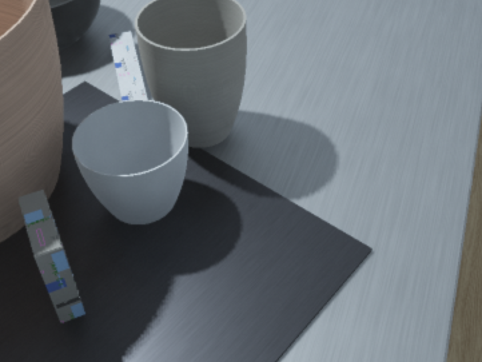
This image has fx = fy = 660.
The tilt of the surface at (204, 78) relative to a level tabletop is 88°.
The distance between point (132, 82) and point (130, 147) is 11.3 cm.
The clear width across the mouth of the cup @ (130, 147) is 8.4 cm.
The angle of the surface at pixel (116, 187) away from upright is 5°.
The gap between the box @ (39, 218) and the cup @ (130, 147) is 3.4 cm.
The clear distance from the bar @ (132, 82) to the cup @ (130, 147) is 6.8 cm.
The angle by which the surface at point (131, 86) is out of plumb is 90°.
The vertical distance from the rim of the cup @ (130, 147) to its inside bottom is 6.9 cm.
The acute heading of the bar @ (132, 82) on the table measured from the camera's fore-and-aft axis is 12°.
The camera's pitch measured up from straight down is 44°.
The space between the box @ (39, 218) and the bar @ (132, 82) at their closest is 15.9 cm.
